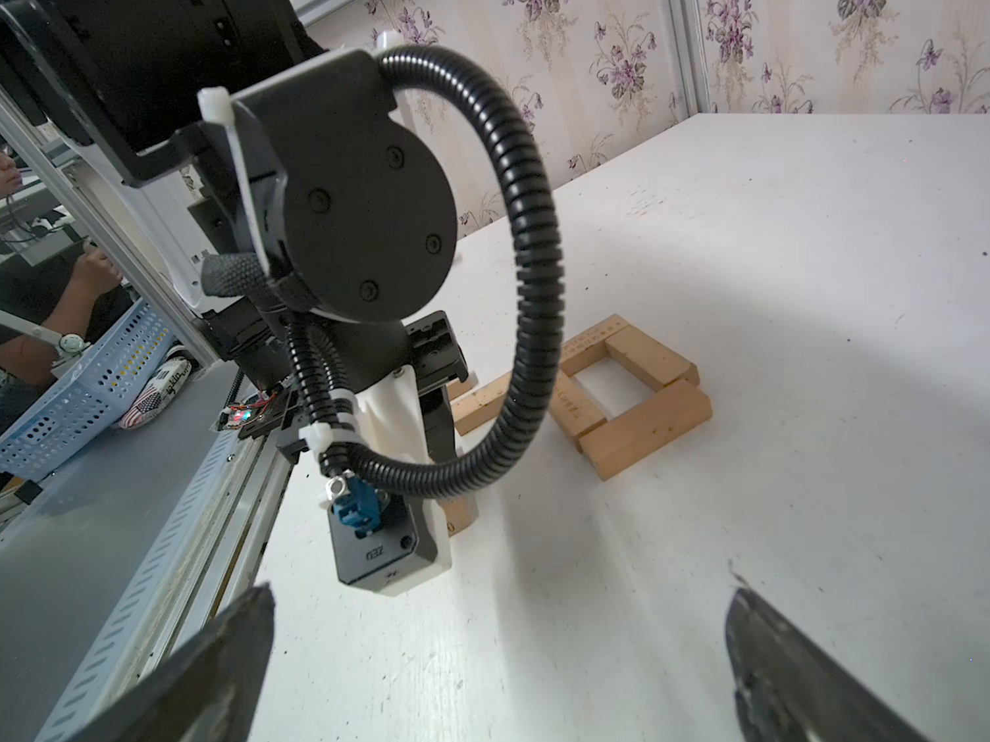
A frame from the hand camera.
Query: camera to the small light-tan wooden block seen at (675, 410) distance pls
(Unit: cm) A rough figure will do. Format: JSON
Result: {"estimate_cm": 26}
